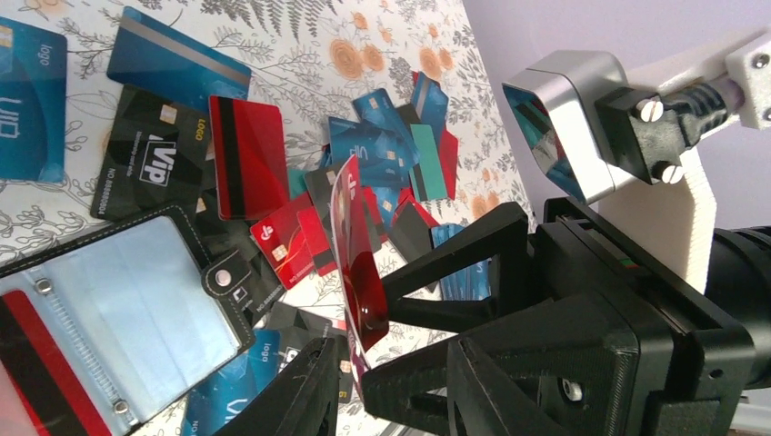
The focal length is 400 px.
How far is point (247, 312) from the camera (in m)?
0.264
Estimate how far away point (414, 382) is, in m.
0.121
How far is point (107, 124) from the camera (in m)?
0.226
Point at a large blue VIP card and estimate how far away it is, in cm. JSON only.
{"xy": [33, 47], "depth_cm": 20.7}
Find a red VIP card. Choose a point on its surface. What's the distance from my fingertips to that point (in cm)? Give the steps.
Where the fingertips would meet: at (394, 359), depth ≈ 9.5 cm
Red VIP card: at (247, 123), depth ≈ 28.5 cm
Forward = object depth − fingertip depth = 28.5 − 9.5 = 19.0 cm
Right of the fingertips ≈ -10.3 cm
Down from the fingertips ≈ -10.3 cm
Distance = √(forward² + right² + down²) = √(19.0² + (-10.3)² + (-10.3)²) = 23.9 cm
